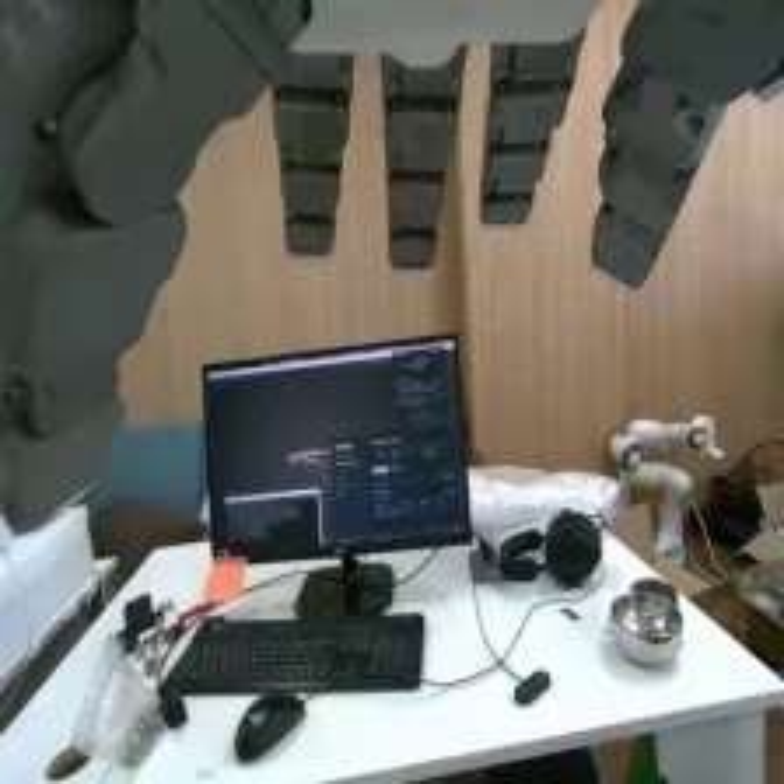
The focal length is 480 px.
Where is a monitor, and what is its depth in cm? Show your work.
Location: (341, 453)
Edge pixels: (207, 474), (462, 456)
Size in pixels = √((462 - 207)² + (474 - 456)²) = 256 px
Physical size ≈ 53.3 cm
Distance = focal length × physical size / size in pixels = 480 × 53.3 / 256 = 99.9 cm
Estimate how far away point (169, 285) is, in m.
2.611
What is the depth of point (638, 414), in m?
2.844
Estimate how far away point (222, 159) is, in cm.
260.5
